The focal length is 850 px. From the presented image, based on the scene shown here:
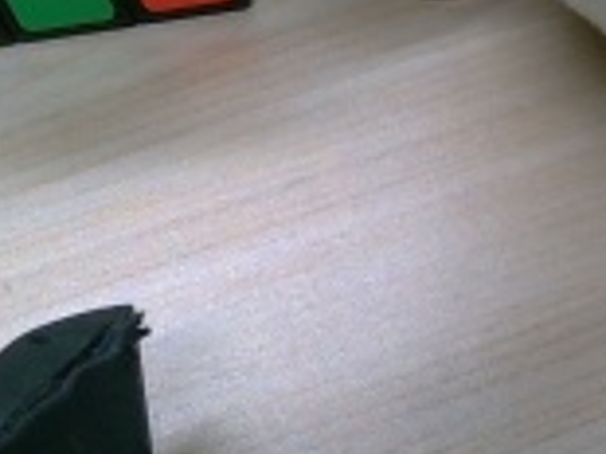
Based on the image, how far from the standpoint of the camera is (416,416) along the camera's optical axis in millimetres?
102

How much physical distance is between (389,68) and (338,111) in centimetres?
1.1

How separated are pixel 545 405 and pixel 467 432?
10 mm

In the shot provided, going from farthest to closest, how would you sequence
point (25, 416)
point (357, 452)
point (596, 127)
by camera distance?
point (596, 127)
point (357, 452)
point (25, 416)

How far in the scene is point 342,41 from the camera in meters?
0.138

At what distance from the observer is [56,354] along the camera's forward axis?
8.2 cm

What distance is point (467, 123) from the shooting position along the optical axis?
0.412ft

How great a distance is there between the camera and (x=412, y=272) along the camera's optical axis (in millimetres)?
113

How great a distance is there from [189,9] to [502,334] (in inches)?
2.85

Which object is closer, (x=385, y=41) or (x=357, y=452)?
(x=357, y=452)

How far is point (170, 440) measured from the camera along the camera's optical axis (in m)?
0.105

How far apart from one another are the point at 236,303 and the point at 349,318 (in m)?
0.015

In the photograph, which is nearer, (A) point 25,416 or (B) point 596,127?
(A) point 25,416

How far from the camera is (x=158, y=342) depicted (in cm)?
11.3

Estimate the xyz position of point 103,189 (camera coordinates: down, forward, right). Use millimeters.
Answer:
(-5, 127, -28)

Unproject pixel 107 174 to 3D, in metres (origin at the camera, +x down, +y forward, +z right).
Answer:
(-0.007, 0.129, -0.027)

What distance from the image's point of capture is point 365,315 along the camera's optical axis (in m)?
0.111

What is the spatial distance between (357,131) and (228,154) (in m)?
0.019

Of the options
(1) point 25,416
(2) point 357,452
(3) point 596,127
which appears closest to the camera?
(1) point 25,416

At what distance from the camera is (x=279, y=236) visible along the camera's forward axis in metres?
0.119

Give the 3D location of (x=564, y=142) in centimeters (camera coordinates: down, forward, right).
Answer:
(-1.2, 12.2, 3.8)

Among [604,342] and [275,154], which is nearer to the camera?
[604,342]

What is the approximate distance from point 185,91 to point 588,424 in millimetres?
78
